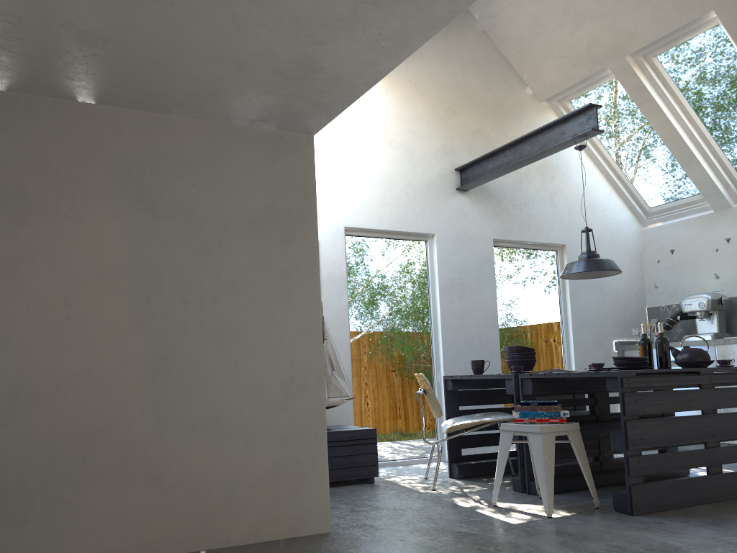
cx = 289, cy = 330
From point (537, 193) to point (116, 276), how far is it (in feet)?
16.7

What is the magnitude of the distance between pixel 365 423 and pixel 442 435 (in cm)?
81

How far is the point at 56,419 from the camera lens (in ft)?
9.16

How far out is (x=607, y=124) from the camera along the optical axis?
6.59 metres

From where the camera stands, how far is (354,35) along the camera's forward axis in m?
2.45

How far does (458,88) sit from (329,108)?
3.70 m

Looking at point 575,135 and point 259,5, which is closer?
point 259,5

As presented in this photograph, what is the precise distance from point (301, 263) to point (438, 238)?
299 cm

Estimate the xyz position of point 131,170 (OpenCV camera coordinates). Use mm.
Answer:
(-757, -768, 3022)

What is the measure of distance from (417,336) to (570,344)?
1878 mm

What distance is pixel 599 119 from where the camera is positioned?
660cm

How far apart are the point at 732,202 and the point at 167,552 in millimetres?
6381

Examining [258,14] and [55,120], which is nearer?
[258,14]

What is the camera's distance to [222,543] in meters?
3.04

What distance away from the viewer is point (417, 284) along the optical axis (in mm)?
5934

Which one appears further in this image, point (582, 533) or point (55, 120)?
point (582, 533)

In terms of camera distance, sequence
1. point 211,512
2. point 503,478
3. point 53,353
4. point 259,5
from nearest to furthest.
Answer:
1. point 259,5
2. point 53,353
3. point 211,512
4. point 503,478

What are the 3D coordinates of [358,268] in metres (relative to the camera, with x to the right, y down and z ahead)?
(0.61, -0.56, 5.69)

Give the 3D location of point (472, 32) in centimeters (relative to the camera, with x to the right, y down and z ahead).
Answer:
(187, -301, 636)

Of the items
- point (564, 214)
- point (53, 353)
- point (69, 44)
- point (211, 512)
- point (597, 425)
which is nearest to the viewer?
point (69, 44)

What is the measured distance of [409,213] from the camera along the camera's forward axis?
5.85m

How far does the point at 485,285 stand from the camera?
242 inches

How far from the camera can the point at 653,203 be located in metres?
6.96
